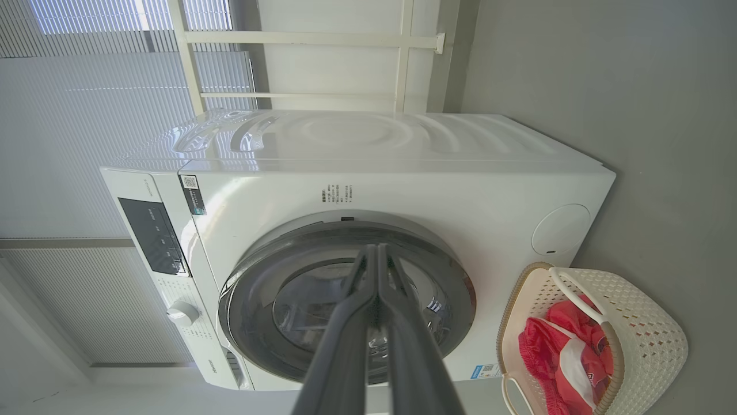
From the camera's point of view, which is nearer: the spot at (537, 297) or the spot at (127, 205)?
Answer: The nearer one is the spot at (127, 205).
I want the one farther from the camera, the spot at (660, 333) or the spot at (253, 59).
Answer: The farther one is the spot at (253, 59).
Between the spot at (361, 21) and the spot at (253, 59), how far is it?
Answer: Approximately 415 mm.
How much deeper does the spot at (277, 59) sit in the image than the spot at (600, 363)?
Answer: 658 mm behind.
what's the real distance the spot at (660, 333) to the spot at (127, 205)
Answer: About 722 mm, straight-line.
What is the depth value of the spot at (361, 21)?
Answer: It's roughly 986 mm from the lens.
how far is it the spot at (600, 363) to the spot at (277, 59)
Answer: Around 1196 mm.
